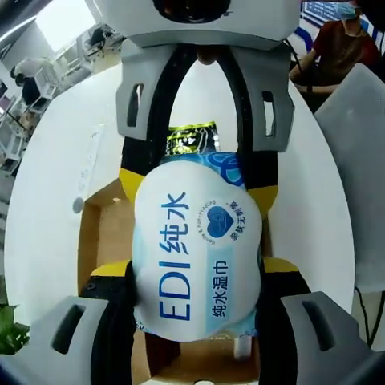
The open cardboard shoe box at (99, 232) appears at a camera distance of 11.4 inches.
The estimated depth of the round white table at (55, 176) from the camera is 15.5 inches.
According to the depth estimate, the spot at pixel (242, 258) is 3.2 inches from the camera.
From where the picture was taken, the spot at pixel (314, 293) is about 2.0 inches away.
